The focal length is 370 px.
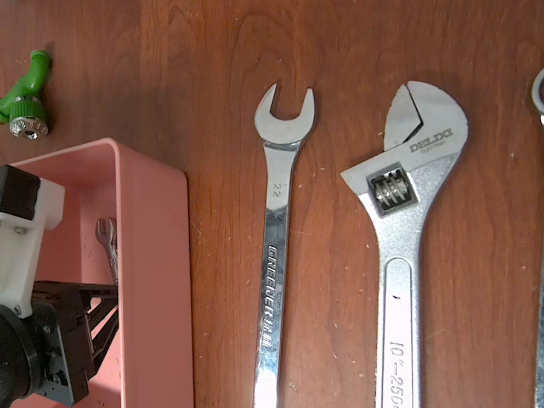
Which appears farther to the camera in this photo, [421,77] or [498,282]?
[421,77]

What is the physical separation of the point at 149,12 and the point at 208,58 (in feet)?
0.267

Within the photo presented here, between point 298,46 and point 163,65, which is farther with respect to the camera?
point 163,65

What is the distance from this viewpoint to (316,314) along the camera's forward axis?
0.244 meters

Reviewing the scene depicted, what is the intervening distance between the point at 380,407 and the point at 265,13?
0.822ft

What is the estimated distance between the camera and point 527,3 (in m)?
0.212

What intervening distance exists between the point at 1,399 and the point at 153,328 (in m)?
0.094

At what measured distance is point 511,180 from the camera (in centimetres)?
20.8

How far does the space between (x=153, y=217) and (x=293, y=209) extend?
9.6 cm

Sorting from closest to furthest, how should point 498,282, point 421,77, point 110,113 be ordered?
1. point 498,282
2. point 421,77
3. point 110,113

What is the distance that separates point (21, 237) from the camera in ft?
0.676

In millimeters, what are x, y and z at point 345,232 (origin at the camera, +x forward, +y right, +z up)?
(240, 43, -17)

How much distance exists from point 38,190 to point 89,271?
148mm

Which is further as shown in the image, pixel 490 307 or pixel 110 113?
pixel 110 113

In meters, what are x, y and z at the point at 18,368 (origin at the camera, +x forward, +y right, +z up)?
(0.189, -0.149, -0.090)

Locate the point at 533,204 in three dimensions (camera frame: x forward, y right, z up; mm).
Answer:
(204, 124, -1)

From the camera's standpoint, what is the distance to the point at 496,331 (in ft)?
0.675

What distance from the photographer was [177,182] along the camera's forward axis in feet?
0.913

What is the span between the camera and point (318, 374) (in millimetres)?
241

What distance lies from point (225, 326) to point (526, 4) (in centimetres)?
24.4

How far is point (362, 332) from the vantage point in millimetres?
232

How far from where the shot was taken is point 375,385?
8.97 inches

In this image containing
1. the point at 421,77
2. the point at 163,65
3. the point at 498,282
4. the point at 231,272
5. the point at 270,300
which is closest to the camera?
the point at 498,282
